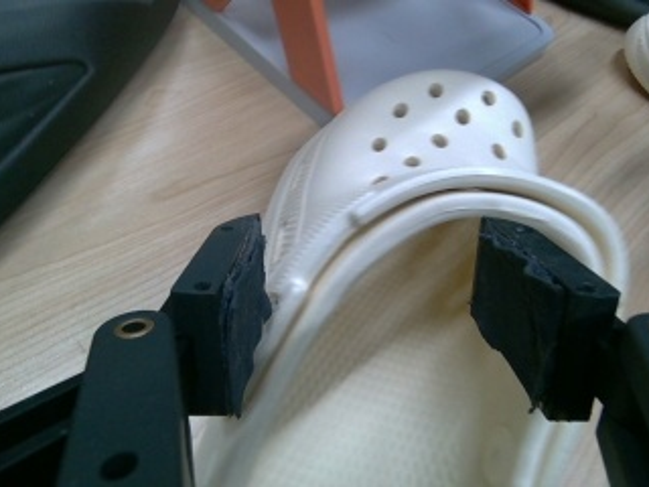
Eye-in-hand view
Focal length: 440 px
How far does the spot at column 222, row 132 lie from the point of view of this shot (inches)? 9.3 inches
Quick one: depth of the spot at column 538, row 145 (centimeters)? 29.2 centimeters
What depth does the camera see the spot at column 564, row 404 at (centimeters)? 7.6 centimeters
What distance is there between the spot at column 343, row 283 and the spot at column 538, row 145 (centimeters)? 25.0 centimeters
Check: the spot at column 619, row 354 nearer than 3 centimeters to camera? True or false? False
